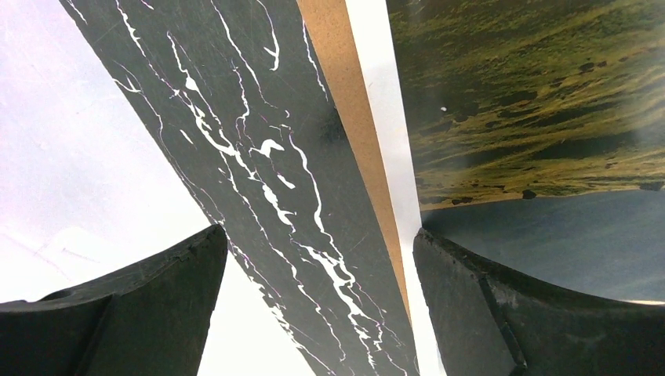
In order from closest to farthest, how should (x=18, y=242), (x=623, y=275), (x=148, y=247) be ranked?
(x=623, y=275) → (x=18, y=242) → (x=148, y=247)

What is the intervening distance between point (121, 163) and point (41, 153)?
4.4 centimetres

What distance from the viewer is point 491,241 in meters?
0.133

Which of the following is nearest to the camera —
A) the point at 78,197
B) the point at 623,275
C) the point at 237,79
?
the point at 623,275

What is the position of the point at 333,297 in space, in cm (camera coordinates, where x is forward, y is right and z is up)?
(22.6, 0.5, -7.1)

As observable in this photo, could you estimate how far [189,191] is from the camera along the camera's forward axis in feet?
0.774

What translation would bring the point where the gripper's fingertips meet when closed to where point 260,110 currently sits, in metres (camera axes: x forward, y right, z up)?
(0.005, -0.027, 0.055)

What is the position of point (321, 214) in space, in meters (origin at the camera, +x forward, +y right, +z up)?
(0.179, -0.002, -0.012)

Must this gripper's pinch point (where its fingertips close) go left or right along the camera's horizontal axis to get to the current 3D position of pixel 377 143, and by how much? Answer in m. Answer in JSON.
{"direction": "right", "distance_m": 0.022}

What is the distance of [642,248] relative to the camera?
0.105 meters

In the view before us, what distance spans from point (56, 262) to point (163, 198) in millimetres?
76

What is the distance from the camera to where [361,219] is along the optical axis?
16.7 centimetres

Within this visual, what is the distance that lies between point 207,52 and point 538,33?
12.6 centimetres

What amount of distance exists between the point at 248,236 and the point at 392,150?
137 millimetres

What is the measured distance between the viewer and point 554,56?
87 mm

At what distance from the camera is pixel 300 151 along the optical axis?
0.158 m

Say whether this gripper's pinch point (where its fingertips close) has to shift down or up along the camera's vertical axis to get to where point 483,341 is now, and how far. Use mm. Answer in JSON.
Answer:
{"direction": "down", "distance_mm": 21}

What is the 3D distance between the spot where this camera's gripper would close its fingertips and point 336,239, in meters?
0.039

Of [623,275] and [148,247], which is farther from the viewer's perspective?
[148,247]

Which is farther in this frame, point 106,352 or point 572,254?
point 572,254

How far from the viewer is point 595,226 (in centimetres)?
10.9

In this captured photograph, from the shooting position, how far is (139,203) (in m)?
0.249

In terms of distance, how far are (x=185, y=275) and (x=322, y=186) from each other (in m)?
0.079

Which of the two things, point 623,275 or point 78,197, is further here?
point 78,197

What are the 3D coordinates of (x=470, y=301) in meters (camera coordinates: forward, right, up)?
(0.095, 0.040, -0.031)

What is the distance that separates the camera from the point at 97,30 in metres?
0.178

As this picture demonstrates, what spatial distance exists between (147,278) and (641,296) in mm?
157
